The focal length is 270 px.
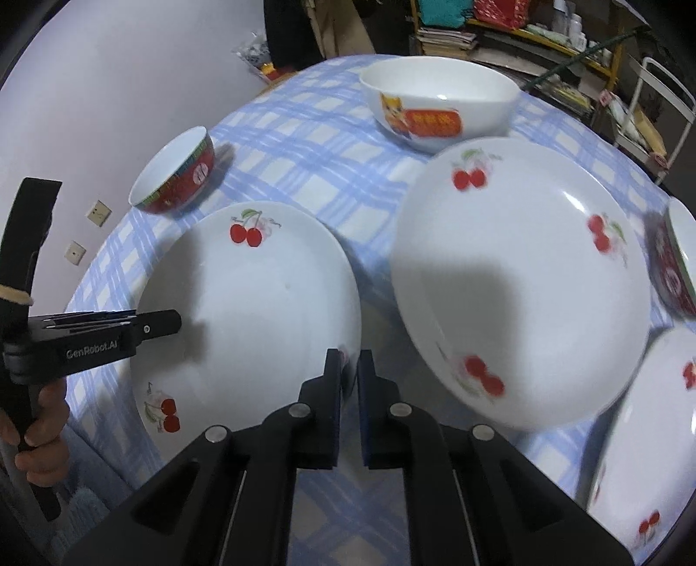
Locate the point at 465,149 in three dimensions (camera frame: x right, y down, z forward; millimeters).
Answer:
(80, -94, 151)

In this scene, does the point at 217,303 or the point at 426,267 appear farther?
the point at 217,303

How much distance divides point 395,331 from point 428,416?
0.077 m

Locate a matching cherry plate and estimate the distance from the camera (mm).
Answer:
(523, 279), 142 mm

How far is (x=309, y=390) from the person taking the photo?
91 millimetres

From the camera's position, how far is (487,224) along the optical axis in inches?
6.16

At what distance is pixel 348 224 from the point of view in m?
0.181

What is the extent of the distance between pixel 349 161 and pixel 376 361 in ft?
0.515

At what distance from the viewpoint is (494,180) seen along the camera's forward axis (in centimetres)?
16.0

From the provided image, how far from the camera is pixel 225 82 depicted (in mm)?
769

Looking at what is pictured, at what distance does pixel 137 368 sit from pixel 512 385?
25.0 centimetres

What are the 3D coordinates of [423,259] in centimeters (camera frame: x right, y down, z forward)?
(4.6, -1.8, 15.7)

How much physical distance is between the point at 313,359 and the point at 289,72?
42.89 inches

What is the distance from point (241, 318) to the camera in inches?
6.67

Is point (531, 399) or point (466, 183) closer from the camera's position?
point (531, 399)

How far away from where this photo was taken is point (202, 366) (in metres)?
0.164

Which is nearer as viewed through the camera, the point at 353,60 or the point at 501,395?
the point at 501,395

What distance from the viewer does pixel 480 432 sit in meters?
0.064
